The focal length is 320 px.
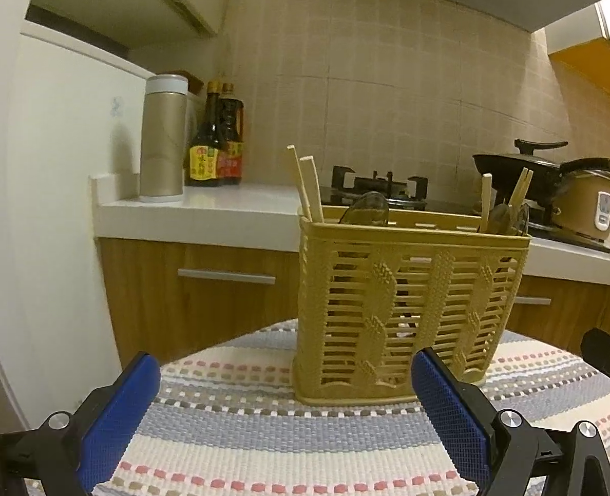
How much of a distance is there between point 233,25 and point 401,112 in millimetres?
622

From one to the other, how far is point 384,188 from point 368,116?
0.380 meters

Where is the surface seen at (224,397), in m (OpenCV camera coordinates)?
(-0.065, 0.120, 0.229)

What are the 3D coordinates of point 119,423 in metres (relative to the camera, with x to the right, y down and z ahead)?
(-0.053, 0.050, 0.069)

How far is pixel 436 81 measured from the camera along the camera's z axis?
0.878m

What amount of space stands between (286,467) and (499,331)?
0.673 feet

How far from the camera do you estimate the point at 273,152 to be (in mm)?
953

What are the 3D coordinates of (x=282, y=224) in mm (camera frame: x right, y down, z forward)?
(-29, -30, 406)

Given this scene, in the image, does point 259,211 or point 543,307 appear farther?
point 543,307

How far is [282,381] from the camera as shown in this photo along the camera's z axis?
255 millimetres

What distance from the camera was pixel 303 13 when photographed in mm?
834

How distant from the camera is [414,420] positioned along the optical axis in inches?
8.33

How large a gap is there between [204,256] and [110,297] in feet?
0.672

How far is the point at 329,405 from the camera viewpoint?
228 millimetres

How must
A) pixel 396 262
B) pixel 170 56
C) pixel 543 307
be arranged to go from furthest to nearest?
pixel 170 56
pixel 543 307
pixel 396 262

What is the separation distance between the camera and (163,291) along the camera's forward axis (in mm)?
448

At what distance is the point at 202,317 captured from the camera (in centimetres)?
45.5

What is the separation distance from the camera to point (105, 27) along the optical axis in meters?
0.625

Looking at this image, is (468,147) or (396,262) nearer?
(396,262)

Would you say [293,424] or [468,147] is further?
[468,147]

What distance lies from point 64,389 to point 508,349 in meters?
0.599

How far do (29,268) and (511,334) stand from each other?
2.004 ft

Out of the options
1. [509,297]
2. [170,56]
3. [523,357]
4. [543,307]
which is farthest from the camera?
[170,56]
